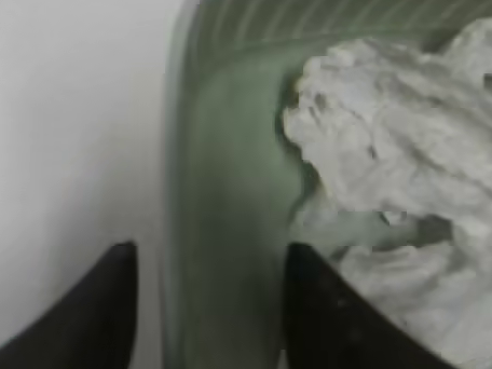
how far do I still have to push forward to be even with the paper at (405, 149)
The paper at (405, 149) is 40 millimetres ahead.
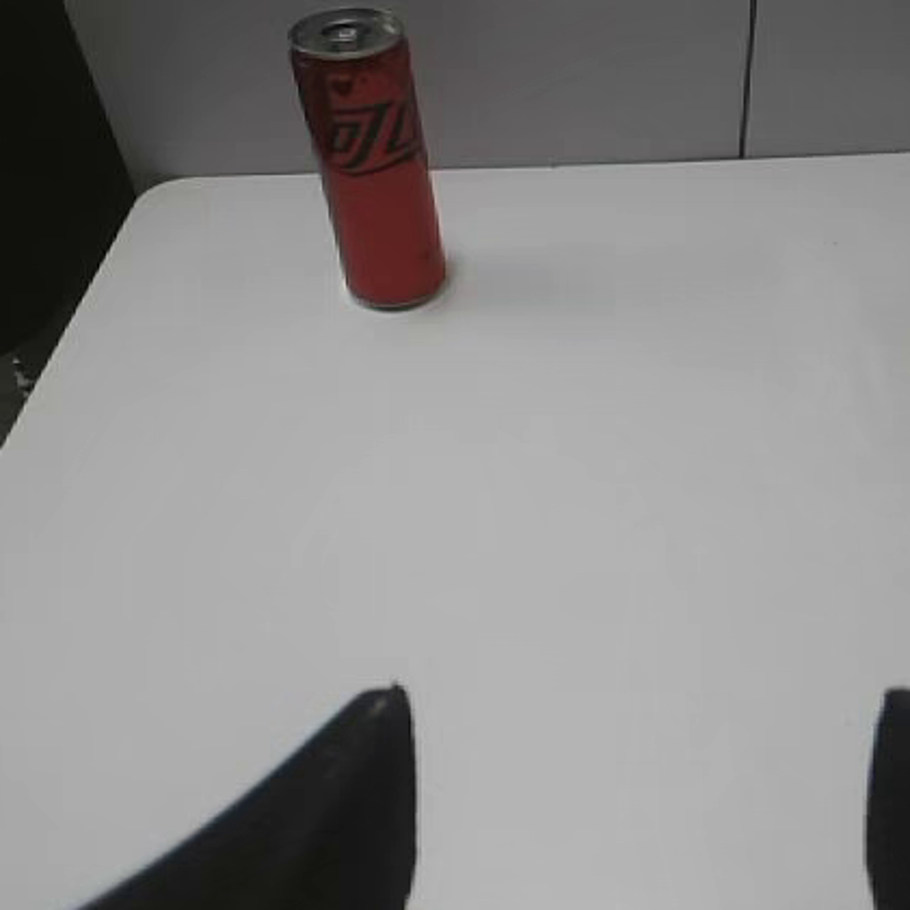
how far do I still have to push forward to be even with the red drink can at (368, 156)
The red drink can at (368, 156) is 404 millimetres ahead.
